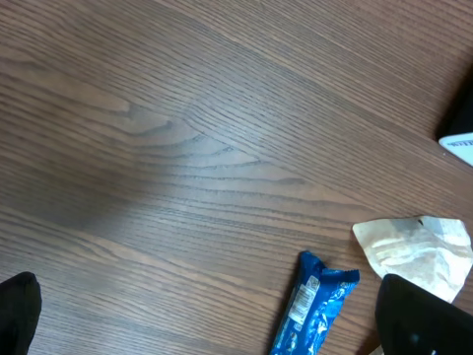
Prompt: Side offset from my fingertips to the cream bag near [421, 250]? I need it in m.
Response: right: 0.254

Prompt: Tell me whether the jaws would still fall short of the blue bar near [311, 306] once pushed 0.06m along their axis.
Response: Yes

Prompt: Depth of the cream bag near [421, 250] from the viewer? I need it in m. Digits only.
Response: 0.371

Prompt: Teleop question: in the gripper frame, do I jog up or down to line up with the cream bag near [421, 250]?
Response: down

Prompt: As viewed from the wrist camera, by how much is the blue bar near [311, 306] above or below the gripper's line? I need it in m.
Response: down: 0.176

